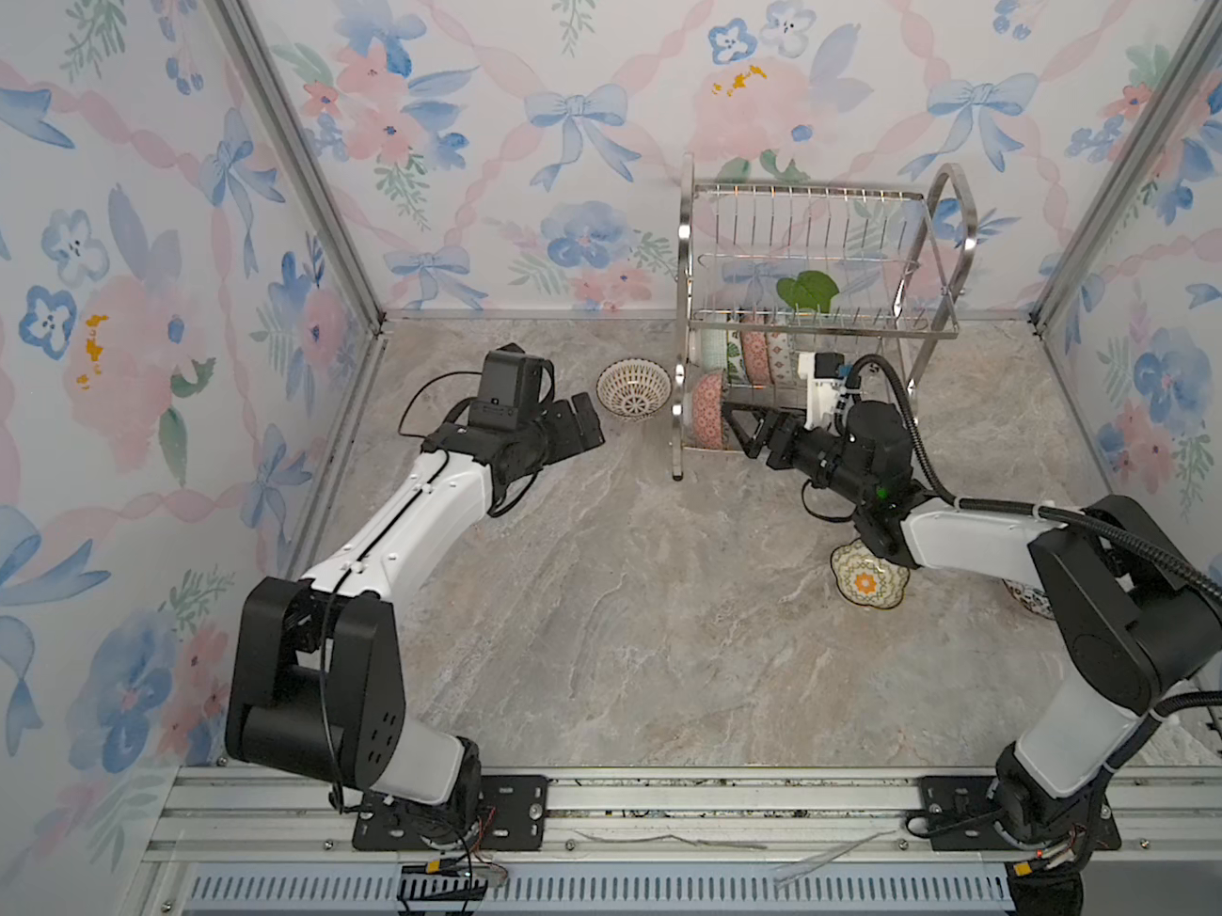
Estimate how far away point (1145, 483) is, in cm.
101.6
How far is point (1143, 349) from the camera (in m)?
1.021
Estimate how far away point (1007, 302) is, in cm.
126.4
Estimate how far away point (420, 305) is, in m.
1.254
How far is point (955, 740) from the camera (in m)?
0.805
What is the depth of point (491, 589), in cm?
91.8
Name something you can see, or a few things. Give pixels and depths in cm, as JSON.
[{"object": "pale green grid bowl", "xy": [714, 340], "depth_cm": 101.7}, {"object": "green leaf-shaped dish", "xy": [813, 291], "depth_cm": 87.4}, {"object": "aluminium base rail", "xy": [782, 829], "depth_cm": 75.1}]
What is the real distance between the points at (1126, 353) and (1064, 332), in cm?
17.6
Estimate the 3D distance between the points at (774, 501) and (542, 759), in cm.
44.4
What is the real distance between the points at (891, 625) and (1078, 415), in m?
0.541
